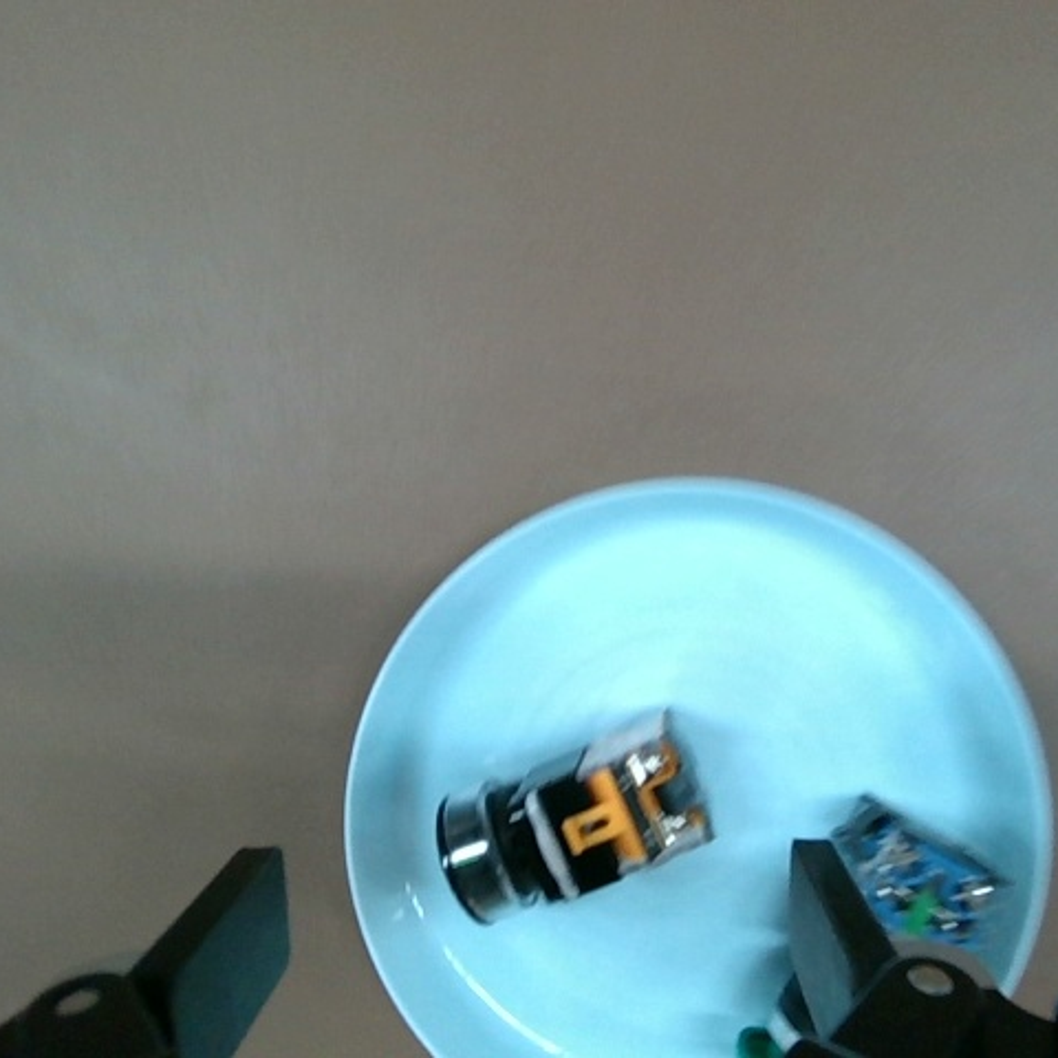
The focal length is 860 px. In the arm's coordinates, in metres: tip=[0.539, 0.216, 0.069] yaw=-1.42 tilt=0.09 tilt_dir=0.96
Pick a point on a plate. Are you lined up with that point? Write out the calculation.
Plate: pixel (823, 671)
Going straight down, the gripper lands at: (568, 789)
Gap right in the picture ≈ 0.068 m
Gap up in the picture ≈ 0.023 m
Picture right, in the arm's axes = (cos(yaw), sin(yaw)) = (cos(-1.42), sin(-1.42)) = (0.150, -0.989)
Picture up, in the arm's axes = (-sin(yaw), cos(yaw)) = (0.989, 0.150)
Move = gap right × picture right + gap up × picture up = 0.068 × (0.150, -0.989) + 0.023 × (0.989, 0.150) = (0.033, -0.064) m
Goal = tip + move = (0.539, 0.216) + (0.033, -0.064) = (0.572, 0.152) m
Distance to move = √(0.033² + (-0.064)²) = 0.072 m
Lined up (within 0.02 m)? 0.072 ≥ 0.02, so no
